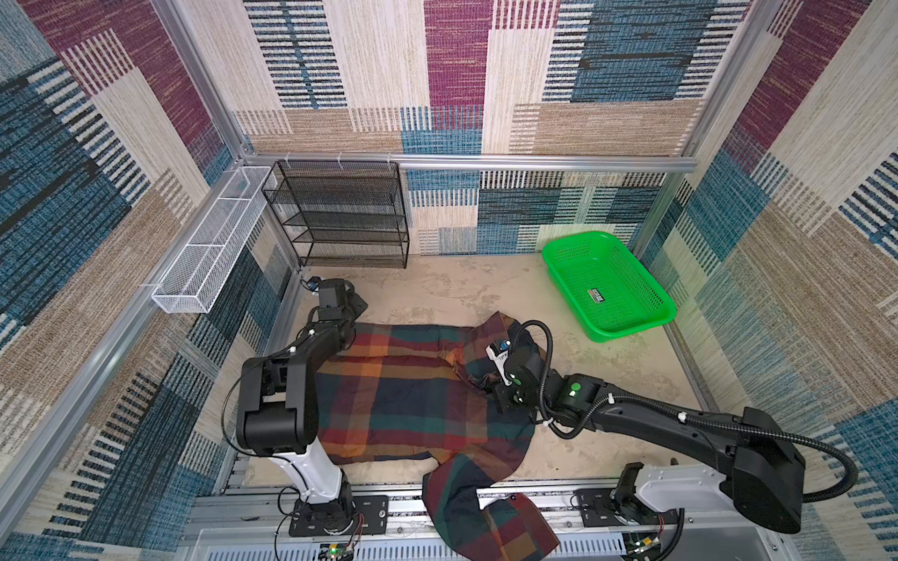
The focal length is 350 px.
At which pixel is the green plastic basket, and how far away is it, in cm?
(609, 296), 111.6 cm
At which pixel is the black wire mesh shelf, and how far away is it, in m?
(362, 222), 1.161 m
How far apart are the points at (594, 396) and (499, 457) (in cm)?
32.7
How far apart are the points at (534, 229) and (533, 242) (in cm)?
5.8
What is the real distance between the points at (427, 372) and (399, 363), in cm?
8.2
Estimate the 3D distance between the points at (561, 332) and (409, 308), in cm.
46.6
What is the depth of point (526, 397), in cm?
66.8
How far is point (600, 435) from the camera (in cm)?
85.5
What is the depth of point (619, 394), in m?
0.550
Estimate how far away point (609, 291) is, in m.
1.131
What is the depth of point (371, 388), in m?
0.930
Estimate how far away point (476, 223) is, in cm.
118.3
